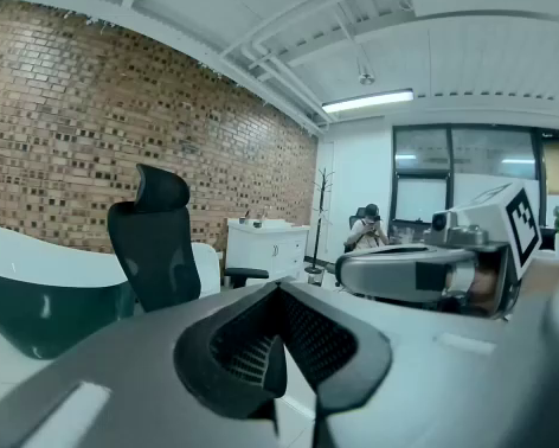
How far does the point at (283, 194) lie from the point of view of this shot (meters)? A rough figure will do. Answer in a sentence.
Measured from the camera, the point at (283, 194) is 2.8 m away.

Tell me how far into the scene the point at (251, 255) sits, measured from the camera. (Unit: meters) A rough figure will do. Tell me briefly.
The camera depth at the point at (251, 255) is 1.8 m.

How far is the point at (251, 255) to the point at (238, 129) (meters)? A rough figure will do. Answer in a sentence.
The 3D distance between the point at (251, 255) and the point at (238, 129) comes to 1.5 m.

